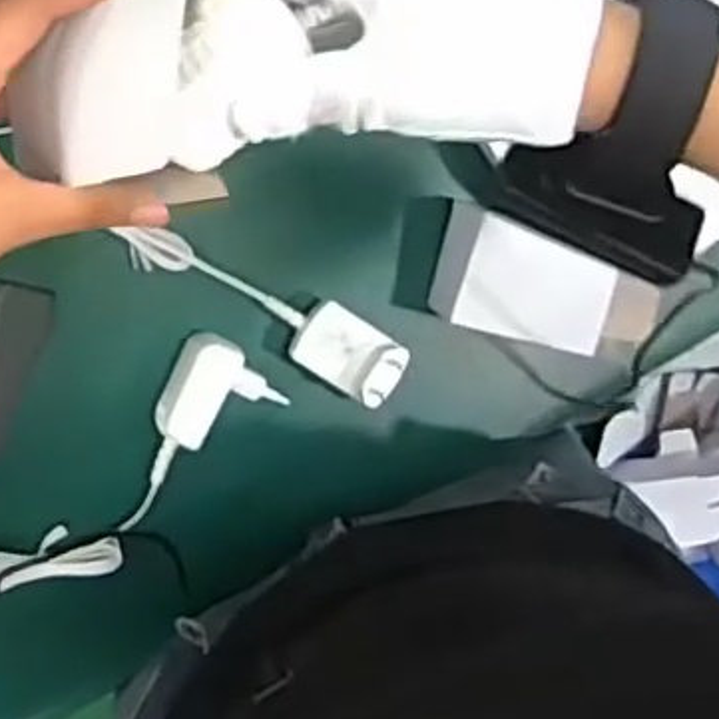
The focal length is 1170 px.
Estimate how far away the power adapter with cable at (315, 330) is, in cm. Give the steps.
Edge pixels: (121, 229), (389, 400)
Physical span: about 17.5 cm
Span in pixels = sqrt((389 - 121)^2 + (400 - 229)^2) = 318 px
Distance from the camera = focal length * physical span / span in pixels = 1170 * 17.5 / 318 = 64.4 cm
